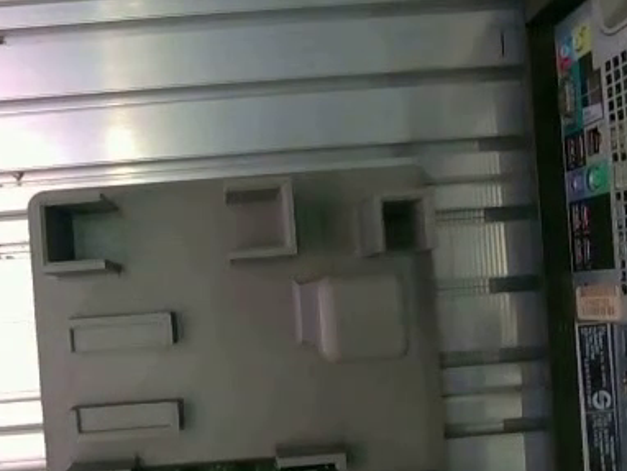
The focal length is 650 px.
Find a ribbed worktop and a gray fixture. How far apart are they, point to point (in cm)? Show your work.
Ribbed worktop: pixel (205, 74), depth ~ 36.0 cm
Gray fixture: pixel (222, 386), depth ~ 35.2 cm
Difference in the image plane ~ 17.2 cm
Depth difference = 36.0 - 35.2 = 0.8 cm
Straight-line distance = sqrt(difference in the image plane**2 + depth difference**2) = sqrt(17.2**2 + 0.8**2) = 17.2 cm
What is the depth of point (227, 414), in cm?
35.2
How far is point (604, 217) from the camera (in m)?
0.311
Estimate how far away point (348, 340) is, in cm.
21.6
